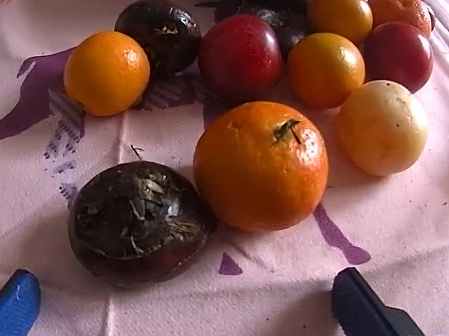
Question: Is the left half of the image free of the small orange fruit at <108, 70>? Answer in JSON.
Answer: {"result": "no"}

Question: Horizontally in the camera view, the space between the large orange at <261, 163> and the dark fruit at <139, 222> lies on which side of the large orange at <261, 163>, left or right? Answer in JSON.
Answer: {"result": "left"}

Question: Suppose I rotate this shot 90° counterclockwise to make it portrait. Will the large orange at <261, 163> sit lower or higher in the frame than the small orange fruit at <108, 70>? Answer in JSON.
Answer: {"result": "higher"}

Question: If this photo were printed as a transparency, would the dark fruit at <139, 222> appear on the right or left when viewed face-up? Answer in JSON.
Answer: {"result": "left"}

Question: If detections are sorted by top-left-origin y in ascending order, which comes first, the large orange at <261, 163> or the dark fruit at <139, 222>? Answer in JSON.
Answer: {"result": "the large orange"}

